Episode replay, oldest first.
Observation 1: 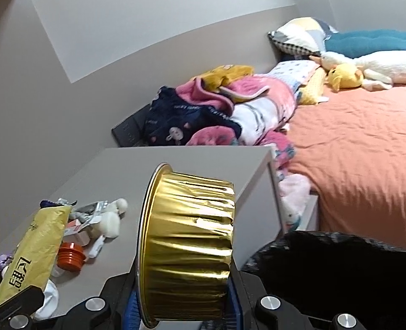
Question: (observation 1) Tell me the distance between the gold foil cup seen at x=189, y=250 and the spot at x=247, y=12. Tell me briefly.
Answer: Roughly 166.6 cm.

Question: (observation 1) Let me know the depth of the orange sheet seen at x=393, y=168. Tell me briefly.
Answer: 65.2 cm from the camera.

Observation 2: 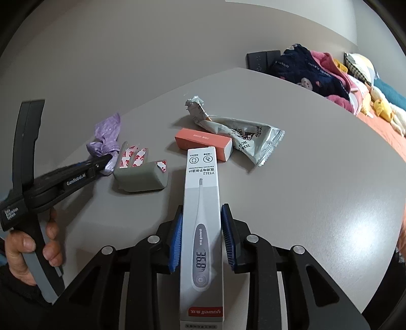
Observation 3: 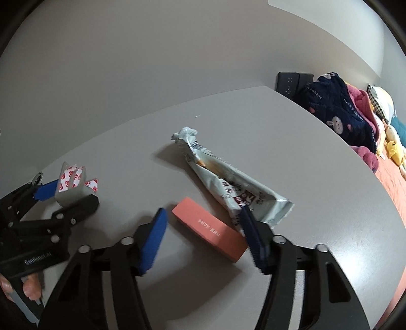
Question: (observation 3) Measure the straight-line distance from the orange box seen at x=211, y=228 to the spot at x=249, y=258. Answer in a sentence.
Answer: The distance is about 4.3 cm.

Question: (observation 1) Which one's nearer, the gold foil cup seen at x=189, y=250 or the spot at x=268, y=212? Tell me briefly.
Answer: Closer: the gold foil cup seen at x=189, y=250

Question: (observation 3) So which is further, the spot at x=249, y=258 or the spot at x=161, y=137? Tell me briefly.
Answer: The spot at x=161, y=137, by depth.

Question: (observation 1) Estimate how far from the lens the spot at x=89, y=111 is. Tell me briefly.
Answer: 67.1 cm or so.

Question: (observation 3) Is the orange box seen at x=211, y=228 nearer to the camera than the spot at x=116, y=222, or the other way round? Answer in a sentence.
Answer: The orange box seen at x=211, y=228 is closer to the camera.

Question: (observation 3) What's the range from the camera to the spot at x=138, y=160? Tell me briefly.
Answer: Approximately 19.1 cm.

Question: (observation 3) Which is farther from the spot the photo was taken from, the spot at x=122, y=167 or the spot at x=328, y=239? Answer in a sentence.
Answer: The spot at x=122, y=167 is further away.

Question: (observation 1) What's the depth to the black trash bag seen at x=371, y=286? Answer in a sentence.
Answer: The camera is 29.0 cm from the black trash bag seen at x=371, y=286.

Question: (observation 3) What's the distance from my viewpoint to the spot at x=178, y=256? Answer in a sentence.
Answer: The camera is 11.6 cm from the spot at x=178, y=256.

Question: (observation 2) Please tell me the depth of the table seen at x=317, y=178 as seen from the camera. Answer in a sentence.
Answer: It's about 12.7 cm away.

